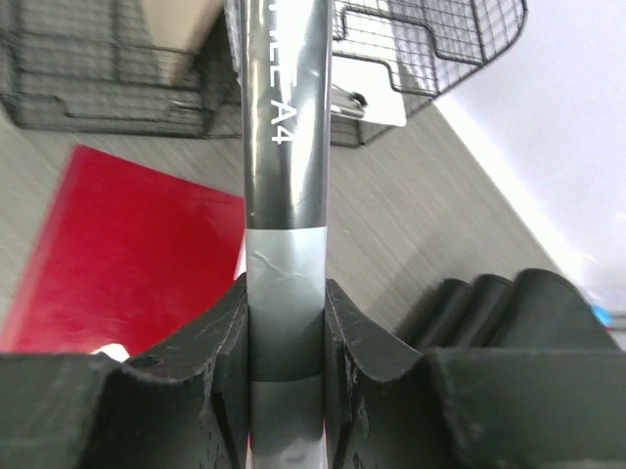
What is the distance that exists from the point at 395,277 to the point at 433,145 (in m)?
0.218

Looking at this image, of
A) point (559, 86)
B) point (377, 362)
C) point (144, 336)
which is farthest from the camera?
point (559, 86)

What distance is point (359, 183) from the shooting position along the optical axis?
0.568 m

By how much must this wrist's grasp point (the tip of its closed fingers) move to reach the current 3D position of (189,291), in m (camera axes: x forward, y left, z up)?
(0.289, 0.121, -0.043)

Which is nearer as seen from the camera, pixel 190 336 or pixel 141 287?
pixel 190 336

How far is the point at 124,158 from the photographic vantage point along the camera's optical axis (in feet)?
1.432

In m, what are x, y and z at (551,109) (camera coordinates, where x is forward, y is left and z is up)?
(0.577, -0.319, 0.167)

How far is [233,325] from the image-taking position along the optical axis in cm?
9.6

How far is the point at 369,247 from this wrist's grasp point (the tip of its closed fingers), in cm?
41.4

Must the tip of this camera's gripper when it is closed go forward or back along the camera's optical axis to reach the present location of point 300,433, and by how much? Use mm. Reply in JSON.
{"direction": "back", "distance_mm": 33}

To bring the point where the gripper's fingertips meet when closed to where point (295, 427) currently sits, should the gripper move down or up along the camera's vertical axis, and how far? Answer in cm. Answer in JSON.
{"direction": "down", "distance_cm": 3.6}

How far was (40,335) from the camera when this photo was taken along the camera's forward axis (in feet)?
1.223

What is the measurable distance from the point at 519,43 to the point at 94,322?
59.6 cm

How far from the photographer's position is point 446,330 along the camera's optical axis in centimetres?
47.5

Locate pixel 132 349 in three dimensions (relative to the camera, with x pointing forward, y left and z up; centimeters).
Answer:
(40.4, 17.6, -11.2)

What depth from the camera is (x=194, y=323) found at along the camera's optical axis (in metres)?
0.096

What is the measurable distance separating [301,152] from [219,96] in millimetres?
404

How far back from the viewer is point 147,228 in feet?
1.418

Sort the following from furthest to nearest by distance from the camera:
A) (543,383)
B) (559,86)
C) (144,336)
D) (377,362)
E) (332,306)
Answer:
1. (559,86)
2. (144,336)
3. (332,306)
4. (377,362)
5. (543,383)

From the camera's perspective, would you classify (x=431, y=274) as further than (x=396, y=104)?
Yes

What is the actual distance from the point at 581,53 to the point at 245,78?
1.817ft

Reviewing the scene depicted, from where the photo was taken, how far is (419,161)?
0.624 metres

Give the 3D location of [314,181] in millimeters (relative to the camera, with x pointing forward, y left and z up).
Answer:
(110, 0, 14)

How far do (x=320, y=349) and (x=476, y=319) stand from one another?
0.383 metres

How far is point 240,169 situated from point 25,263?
238 millimetres

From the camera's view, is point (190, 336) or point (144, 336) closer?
point (190, 336)

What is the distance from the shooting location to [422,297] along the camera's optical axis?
579 millimetres
